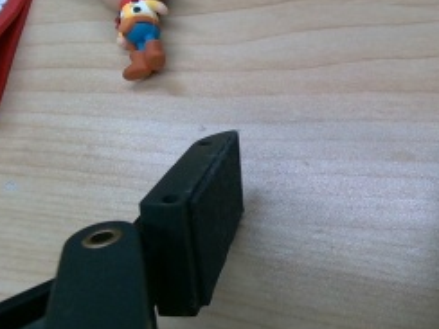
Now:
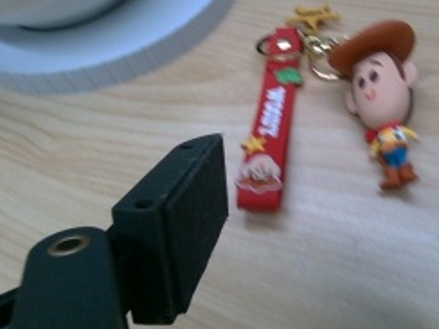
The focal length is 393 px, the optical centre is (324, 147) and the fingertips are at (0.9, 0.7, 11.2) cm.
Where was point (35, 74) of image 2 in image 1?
out of view
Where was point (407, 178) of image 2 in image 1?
[155, 60]
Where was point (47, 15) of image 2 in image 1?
out of view
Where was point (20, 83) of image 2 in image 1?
out of view
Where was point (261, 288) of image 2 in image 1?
out of view
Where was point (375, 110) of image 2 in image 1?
out of view
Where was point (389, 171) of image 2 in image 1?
[134, 56]
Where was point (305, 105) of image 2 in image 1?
out of view
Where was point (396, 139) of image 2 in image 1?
[135, 12]
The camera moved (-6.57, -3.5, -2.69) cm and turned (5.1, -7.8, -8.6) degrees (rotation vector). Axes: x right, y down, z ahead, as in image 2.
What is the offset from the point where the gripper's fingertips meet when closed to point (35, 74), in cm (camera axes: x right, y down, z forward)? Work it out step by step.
Match in image 1: out of view, so can't triangulate
Depth by eye ≈ 19.2 cm
Right of the camera ≈ -14.3 cm
Down from the camera ≈ -3.6 cm
From the fingertips = (right, down, depth) − fingertips = (-14.3, -3.6, 19.2) − (0.9, 0.7, 11.2) = (-15.2, -4.3, 8.0) cm
If I closed now, would that point be between the fingertips? no
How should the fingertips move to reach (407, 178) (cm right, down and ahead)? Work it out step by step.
Match in image 1: (155, 60)
Lens distortion: small
Corrected for the turn = (155, 60) rotated by (-5.1, 7.8, 8.6) degrees = (229, 80)
Shift in x = 229 − 407 = -178 px
Pixels from centre = 229 − 324 = -95 px
Depth = (focal length × move right − pixels from centre × move ahead) ÷ shift = (393 × (-6.57) − (-95) × (-2.69)) ÷ (-178) = (-2582.01 − 255.55) ÷ (-178) = -2837.56 ÷ (-178) = 15.9 cm
Right of the camera = (x − centre x) × depth ÷ focal length = (407 − 324) × 15.9 ÷ 393 = 3.4 cm
Down from the camera = (y − centre y) × depth ÷ focal length = (178 − 147) × 15.9 ÷ 393 = 1.3 cm
From the fingertips = (right, down, depth) − fingertips = (3.4, 1.3, 15.9) − (0.9, 0.7, 11.2) = (2.5, 0.6, 4.7) cm
If I closed now, would that point be between the fingertips? no
